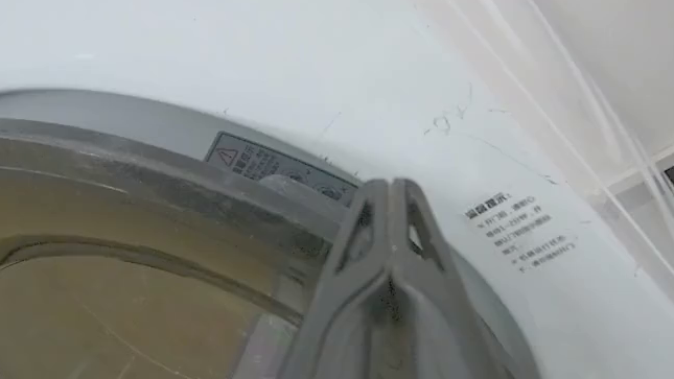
[request] Please report the distance between the lens and the spot at (229, 243). Measure in mm.
[reply] 205 millimetres
[request] Please report the distance between the lens and the spot at (435, 34). Measure in mm.
[reply] 183 millimetres
[request] Please report the distance between the lens and the spot at (539, 359). Measure in mm.
[reply] 278 millimetres
[request] Please report the distance between the lens and the spot at (25, 144). Measure in mm.
[reply] 202 millimetres
[request] Please report the distance between the lens and the spot at (628, 90). Measure in mm.
[reply] 679 millimetres
[request] Please report the distance between the lens and the spot at (130, 233). Measure in mm.
[reply] 223 millimetres
[request] Along the viewing direction, how far away is the spot at (616, 337)? Measure in mm.
[reply] 257 millimetres
[request] Give the 3D distance separating the spot at (229, 243) and the spot at (628, 90). Measure in mm.
[reply] 672 millimetres
